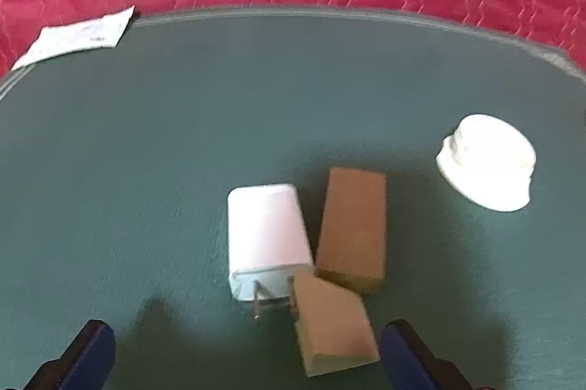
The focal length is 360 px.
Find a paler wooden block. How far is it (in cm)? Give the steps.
Pixel: (353, 234)
Endpoints: (321, 225), (386, 234)
Span in the image = sqrt((386 - 321)**2 + (234 - 225)**2) = 66 px
Real span ~ 2.7 cm
Distance = focal length * real span / span in the image = 360 * 2.7 / 66 = 14.7 cm
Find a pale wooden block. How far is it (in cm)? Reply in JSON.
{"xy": [333, 329], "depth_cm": 10.6}
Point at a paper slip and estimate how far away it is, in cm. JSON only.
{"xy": [93, 34], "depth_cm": 36.0}
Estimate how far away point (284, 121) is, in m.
0.22
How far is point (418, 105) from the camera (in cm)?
23.0
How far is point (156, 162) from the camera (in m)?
0.20
